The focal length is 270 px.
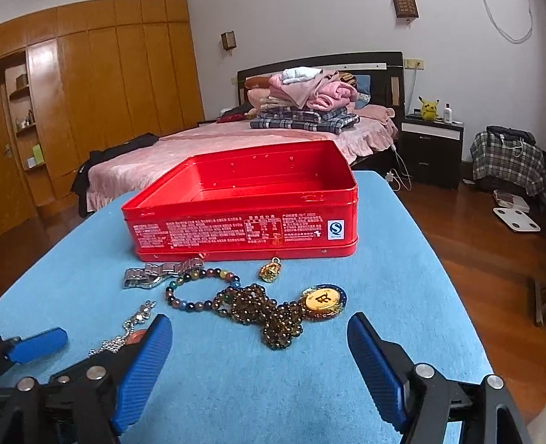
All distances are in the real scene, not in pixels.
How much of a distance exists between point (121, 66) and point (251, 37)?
1.611 metres

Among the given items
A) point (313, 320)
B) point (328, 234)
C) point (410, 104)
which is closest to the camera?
point (313, 320)

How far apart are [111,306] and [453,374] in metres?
0.287

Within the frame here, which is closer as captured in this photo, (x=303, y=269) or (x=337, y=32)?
(x=303, y=269)

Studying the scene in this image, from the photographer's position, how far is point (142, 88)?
2880mm

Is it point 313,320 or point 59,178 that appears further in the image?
point 59,178

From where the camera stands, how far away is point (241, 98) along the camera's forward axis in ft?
10.183

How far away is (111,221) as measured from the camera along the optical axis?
417 mm

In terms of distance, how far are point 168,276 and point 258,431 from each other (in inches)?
7.10

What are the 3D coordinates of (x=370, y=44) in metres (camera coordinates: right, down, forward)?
(0.872, -1.583, 1.929)

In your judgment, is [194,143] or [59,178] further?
[59,178]

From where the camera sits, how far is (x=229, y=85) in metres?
3.165

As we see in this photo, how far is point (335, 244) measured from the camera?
9.76 inches

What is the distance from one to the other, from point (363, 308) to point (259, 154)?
0.320 meters

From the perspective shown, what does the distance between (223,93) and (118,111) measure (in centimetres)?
138.2

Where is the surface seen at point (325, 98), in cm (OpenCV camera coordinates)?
(27.5, -64.2, 129.1)

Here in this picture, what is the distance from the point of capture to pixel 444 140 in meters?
1.567

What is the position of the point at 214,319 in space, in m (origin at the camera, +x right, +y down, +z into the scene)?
(-0.045, 0.075, 0.199)

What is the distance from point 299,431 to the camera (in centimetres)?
11.2

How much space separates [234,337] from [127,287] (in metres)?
0.139

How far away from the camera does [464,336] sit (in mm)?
145

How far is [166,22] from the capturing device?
278.8 centimetres

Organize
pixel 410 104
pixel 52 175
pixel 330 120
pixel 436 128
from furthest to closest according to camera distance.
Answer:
pixel 52 175, pixel 410 104, pixel 436 128, pixel 330 120
